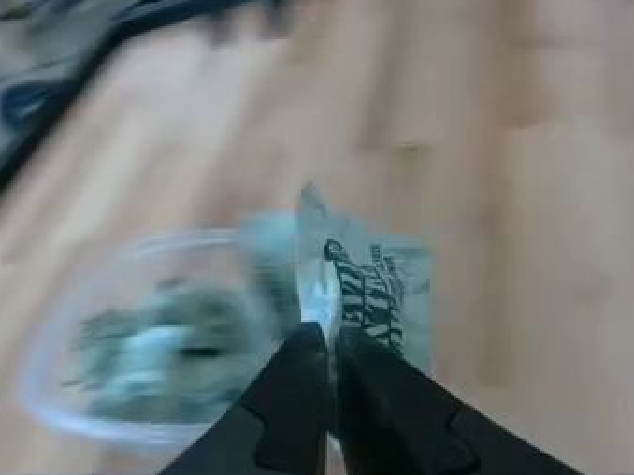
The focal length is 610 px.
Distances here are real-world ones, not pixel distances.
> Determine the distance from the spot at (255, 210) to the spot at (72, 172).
Somewhere around 0.207 metres.
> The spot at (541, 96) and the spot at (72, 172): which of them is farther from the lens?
The more distant is the spot at (72, 172).
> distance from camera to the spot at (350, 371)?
About 0.089 metres.
